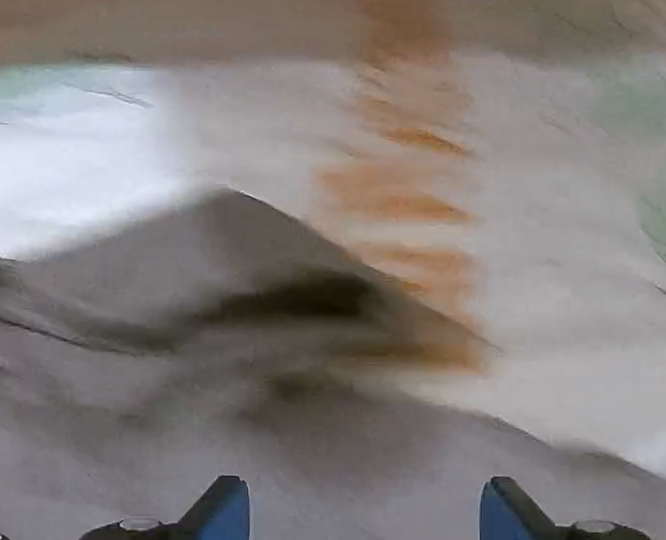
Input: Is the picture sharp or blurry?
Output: The picture is blurry, with soft, smeared detail across most of it.
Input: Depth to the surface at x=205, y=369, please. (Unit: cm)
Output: 28.3 cm.
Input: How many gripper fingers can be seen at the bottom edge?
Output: Two gripper fingers
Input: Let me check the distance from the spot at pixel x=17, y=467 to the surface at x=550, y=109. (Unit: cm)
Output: 50.4 cm.
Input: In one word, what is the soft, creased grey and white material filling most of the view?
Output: Fabric
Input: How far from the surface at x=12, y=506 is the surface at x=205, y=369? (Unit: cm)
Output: 9.6 cm.
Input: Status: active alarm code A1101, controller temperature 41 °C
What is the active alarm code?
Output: The active alarm code is A1101.
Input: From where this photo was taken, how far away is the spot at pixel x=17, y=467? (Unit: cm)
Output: 26.0 cm.
